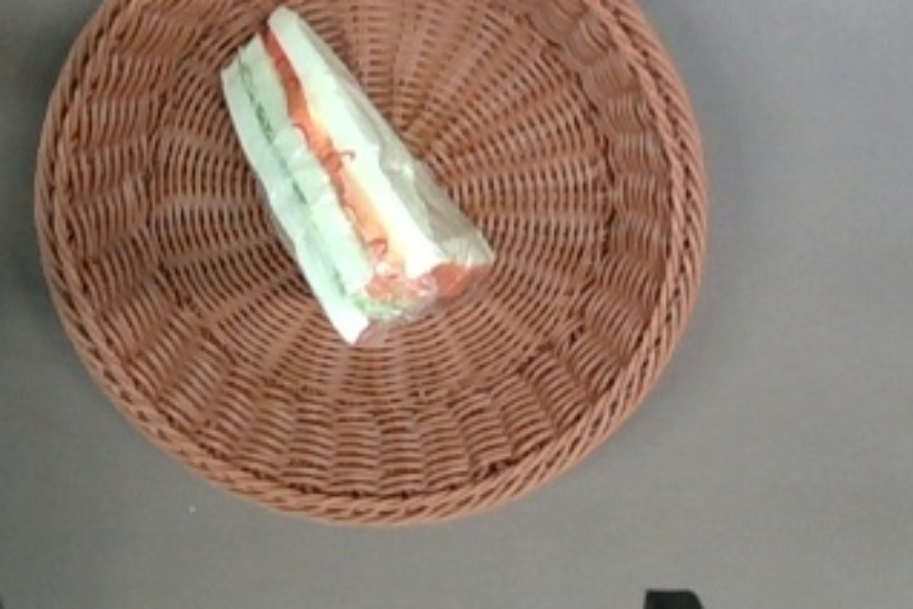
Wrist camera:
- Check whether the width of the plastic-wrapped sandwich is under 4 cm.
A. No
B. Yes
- A.
